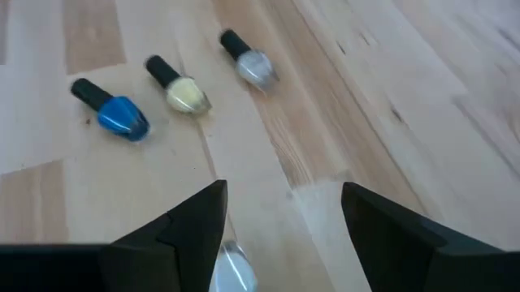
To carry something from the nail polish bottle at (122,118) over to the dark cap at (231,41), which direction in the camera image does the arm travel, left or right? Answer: right
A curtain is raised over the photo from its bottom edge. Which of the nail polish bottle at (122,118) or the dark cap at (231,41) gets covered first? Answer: the nail polish bottle
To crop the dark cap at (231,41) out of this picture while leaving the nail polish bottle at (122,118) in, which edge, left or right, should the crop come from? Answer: right
